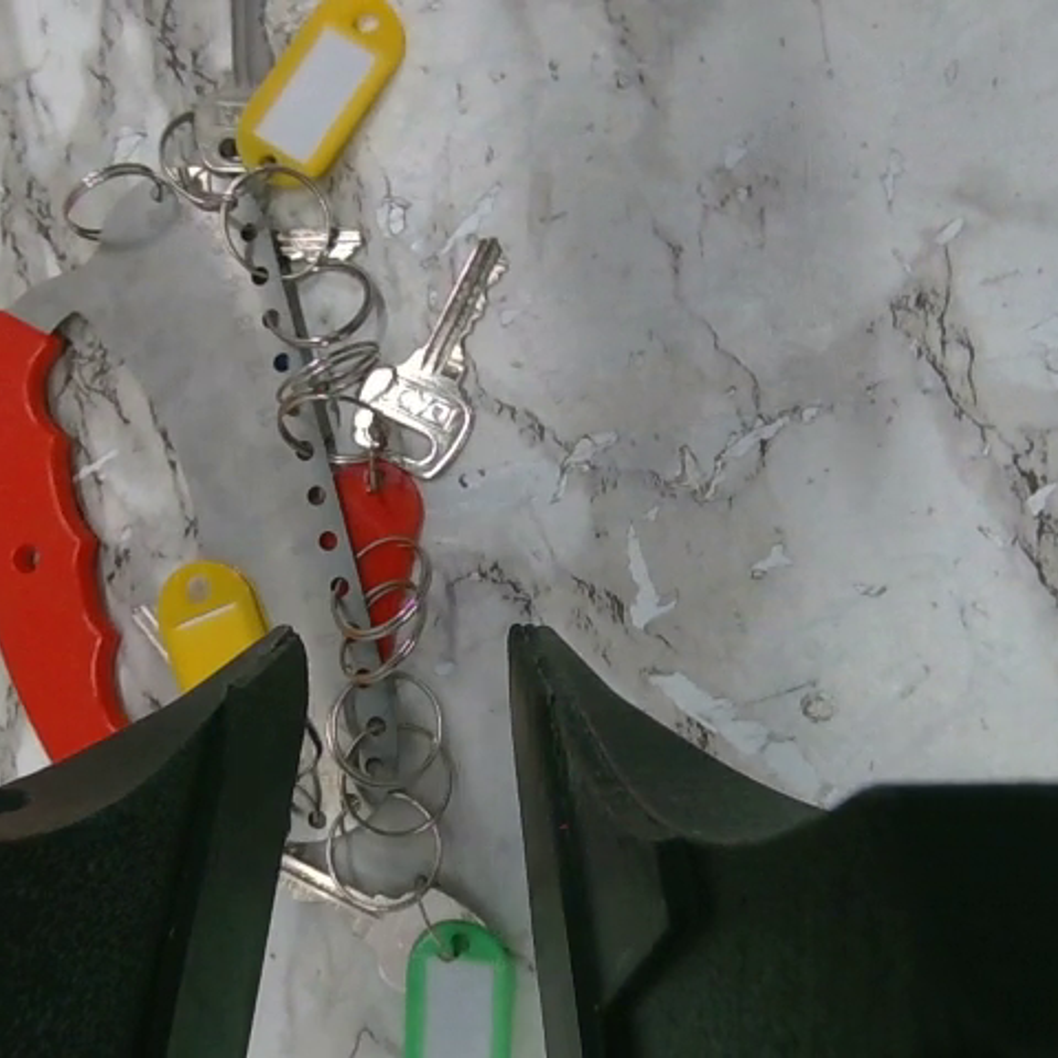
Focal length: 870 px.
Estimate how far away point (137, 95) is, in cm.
20.3
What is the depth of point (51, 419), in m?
0.202
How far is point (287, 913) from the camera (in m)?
0.187
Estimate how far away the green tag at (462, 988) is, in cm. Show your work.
Physical size ≈ 2.3 cm
Edges: (406, 988), (514, 988)
Apparent size = 514 - 406 = 108 px
Distance = focal length * physical size / apparent size = 870 * 2.3 / 108 = 18.5 cm
